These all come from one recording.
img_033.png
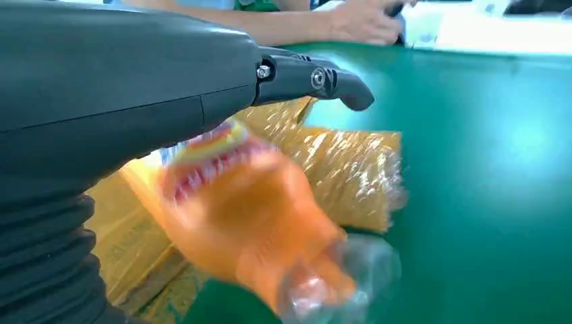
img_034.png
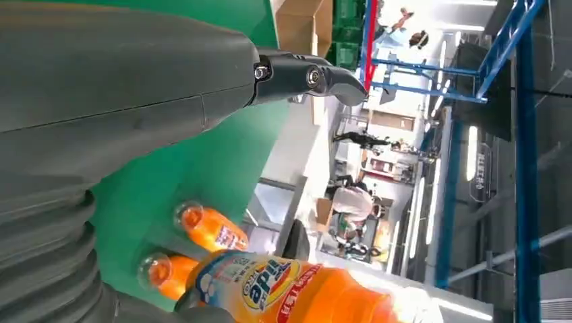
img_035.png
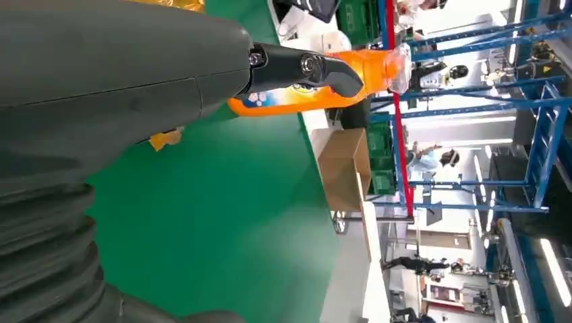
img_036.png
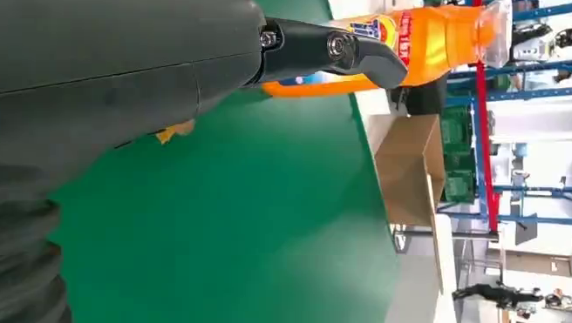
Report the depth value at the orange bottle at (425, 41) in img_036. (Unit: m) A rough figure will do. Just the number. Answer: 0.38
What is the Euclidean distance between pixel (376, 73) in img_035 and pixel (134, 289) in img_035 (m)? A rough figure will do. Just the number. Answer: 0.41
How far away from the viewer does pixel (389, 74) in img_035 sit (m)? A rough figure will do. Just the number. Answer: 0.41
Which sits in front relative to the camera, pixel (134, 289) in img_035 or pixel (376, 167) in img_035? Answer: pixel (134, 289) in img_035
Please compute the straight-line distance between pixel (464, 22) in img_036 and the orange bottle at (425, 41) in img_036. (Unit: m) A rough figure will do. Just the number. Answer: 0.04
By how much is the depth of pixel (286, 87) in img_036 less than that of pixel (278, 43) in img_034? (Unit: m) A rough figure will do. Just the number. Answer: 0.40
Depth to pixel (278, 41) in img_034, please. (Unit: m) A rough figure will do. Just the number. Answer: 0.86
